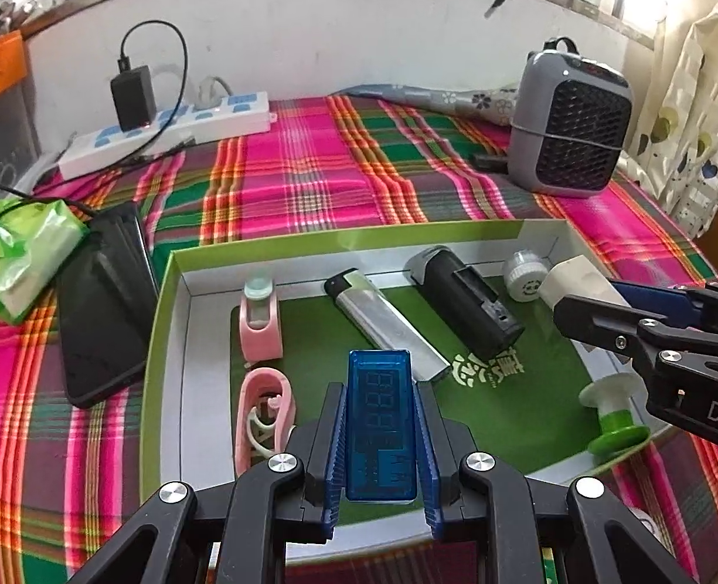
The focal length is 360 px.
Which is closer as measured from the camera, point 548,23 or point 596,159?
point 596,159

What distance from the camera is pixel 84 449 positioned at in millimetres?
128

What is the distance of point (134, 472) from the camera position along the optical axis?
0.126 meters

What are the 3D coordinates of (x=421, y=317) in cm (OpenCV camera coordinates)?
(3.3, 1.3, 19.0)

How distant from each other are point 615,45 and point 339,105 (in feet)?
1.666

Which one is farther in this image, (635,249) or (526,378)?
(635,249)

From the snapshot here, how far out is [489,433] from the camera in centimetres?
14.8

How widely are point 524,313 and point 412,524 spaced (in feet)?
0.435

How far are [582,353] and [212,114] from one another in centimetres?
38.9

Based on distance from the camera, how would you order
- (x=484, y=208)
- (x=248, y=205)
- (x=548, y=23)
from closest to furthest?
(x=248, y=205) → (x=484, y=208) → (x=548, y=23)

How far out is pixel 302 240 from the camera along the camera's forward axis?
181 mm

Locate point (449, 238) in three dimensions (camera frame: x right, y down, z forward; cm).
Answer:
(5.1, -3.1, 19.9)

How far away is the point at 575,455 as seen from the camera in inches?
5.43

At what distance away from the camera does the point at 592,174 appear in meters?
0.262

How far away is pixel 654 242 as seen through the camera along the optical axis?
26.6 cm

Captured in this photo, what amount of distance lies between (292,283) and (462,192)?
0.516 feet

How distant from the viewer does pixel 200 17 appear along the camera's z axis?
0.325 m

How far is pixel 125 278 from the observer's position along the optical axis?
19.0 cm

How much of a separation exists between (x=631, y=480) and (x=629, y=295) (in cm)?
9.7

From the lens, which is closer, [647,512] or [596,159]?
[647,512]

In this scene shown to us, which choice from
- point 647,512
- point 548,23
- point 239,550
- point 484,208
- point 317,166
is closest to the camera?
point 239,550

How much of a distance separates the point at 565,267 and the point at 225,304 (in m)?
0.173

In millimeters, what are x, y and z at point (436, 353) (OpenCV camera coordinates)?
(36, 28, 164)
